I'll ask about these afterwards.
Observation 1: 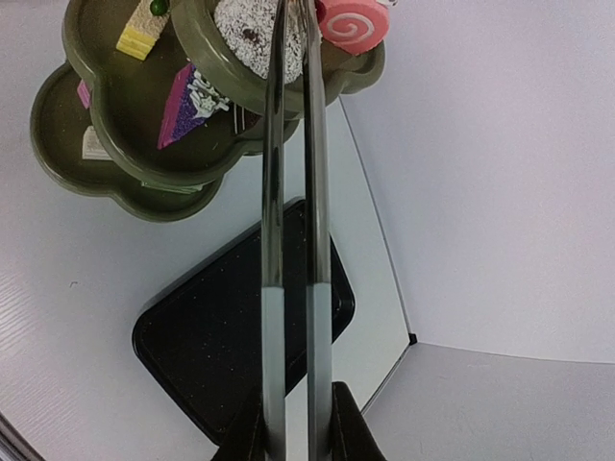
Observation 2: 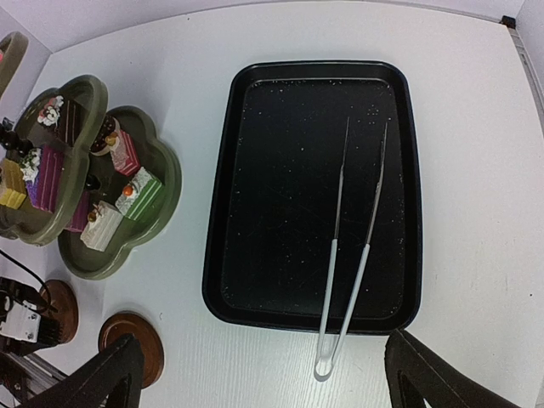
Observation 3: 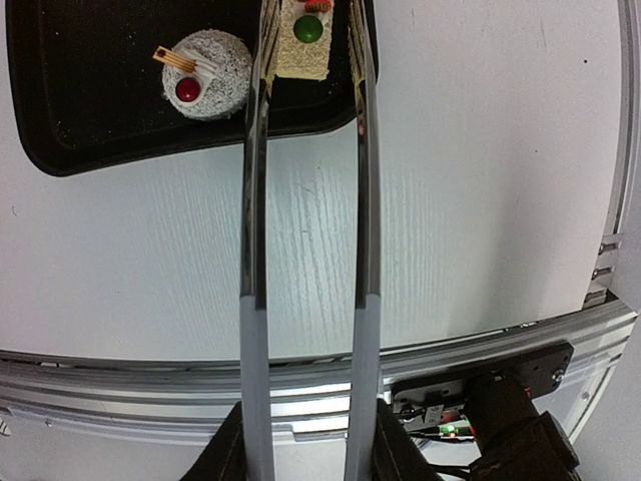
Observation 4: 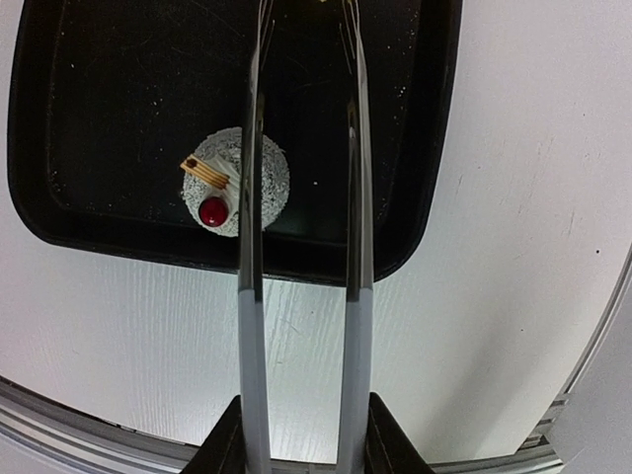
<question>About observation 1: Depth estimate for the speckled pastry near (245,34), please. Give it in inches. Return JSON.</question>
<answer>{"result_in": 5.5}</answer>
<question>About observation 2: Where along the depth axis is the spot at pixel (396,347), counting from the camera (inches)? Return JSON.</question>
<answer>{"result_in": 3.3}</answer>
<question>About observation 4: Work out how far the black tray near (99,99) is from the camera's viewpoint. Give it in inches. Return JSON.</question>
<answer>{"result_in": 6.2}</answer>
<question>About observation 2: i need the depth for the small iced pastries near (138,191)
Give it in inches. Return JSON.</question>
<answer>{"result_in": 13.8}</answer>
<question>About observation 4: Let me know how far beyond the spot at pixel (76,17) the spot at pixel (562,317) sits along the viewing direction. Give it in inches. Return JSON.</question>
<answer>{"result_in": 3.0}</answer>
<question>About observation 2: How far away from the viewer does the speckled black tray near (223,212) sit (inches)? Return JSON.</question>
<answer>{"result_in": 13.9}</answer>
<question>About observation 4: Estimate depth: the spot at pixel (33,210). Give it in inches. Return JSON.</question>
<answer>{"result_in": 6.3}</answer>
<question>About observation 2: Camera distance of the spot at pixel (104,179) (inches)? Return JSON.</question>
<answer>{"result_in": 16.1}</answer>
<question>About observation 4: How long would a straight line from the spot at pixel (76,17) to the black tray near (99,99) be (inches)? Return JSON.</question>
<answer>{"result_in": 2.3}</answer>
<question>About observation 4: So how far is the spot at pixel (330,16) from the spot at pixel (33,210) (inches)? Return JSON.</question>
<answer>{"result_in": 8.1}</answer>
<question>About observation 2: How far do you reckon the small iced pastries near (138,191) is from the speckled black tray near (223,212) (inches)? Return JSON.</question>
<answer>{"result_in": 4.5}</answer>
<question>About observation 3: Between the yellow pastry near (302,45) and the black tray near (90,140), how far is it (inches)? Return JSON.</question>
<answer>{"result_in": 6.3}</answer>
